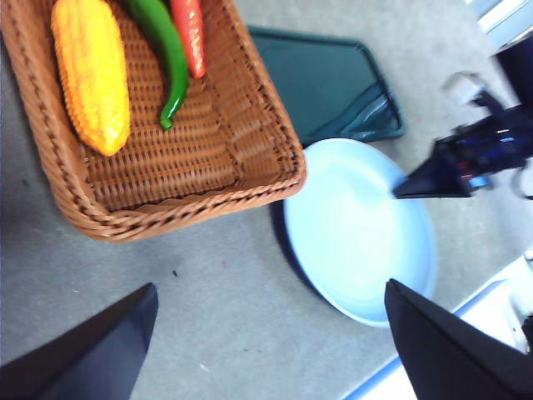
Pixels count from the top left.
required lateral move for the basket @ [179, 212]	Left
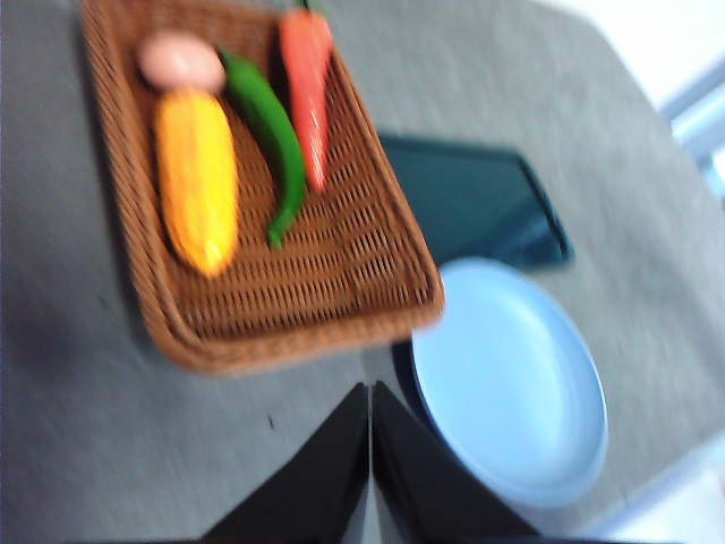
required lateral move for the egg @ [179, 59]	Left
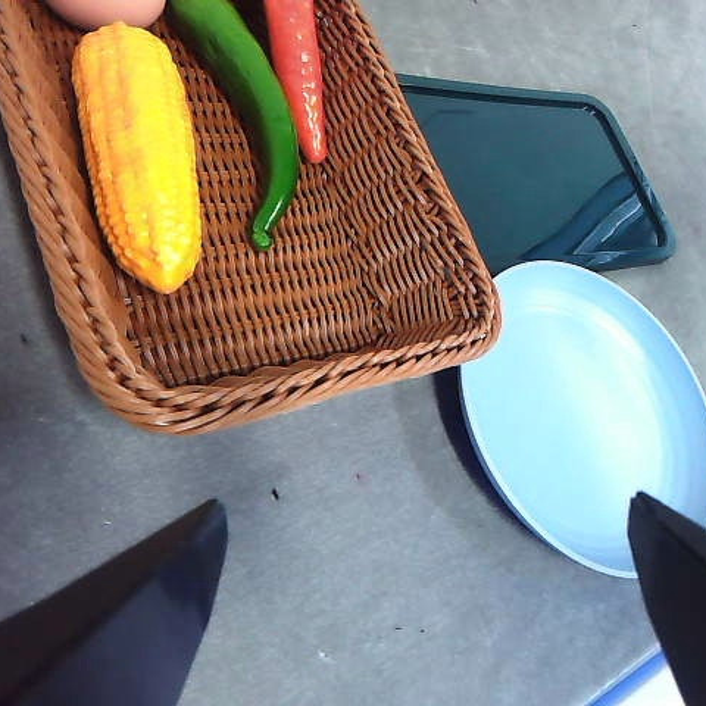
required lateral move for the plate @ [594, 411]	Right
